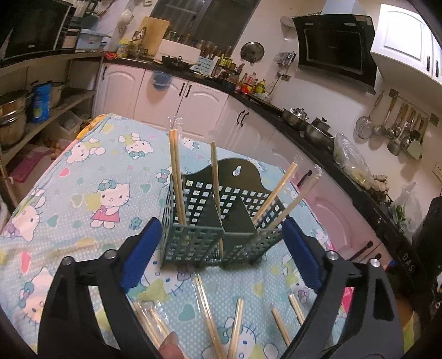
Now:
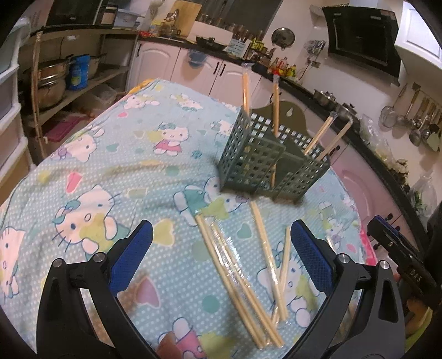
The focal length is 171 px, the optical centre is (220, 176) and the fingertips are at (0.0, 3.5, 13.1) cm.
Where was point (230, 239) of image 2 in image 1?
[171, 323]
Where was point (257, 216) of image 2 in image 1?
[201, 293]
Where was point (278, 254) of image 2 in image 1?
[227, 330]
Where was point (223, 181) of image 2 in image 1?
[161, 259]
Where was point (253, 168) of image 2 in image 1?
[191, 248]
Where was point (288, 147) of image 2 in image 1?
[232, 220]
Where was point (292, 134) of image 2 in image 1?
[243, 194]
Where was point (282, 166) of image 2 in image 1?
[227, 240]
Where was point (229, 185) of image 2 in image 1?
[169, 261]
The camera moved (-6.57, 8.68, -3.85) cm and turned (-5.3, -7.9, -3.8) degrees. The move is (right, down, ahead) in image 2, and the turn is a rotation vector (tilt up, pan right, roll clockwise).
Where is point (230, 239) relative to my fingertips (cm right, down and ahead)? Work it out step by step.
Match in image 1: (171, 323)
Lens distortion: too large to triangulate
Depth ~ 21.4 cm
Right of the camera ~ 1.3 cm
Down from the camera ~ 8.3 cm
From the fingertips = (right, down, depth) - fingertips = (1.3, 8.3, 21.4) - (0.0, 3.5, 13.1) = (1.3, 4.8, 8.3) cm
Is that point where the fingertips would close? no
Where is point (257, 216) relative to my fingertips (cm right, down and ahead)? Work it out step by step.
Match in image 1: (201, 293)
Lens distortion: too large to triangulate
Depth ~ 25.8 cm
Right of the camera ~ 5.7 cm
Down from the camera ~ 6.2 cm
From the fingertips = (right, down, depth) - fingertips = (5.7, 6.2, 25.8) - (0.0, 3.5, 13.1) = (5.7, 2.7, 12.7) cm
Is that point where the fingertips would close? no
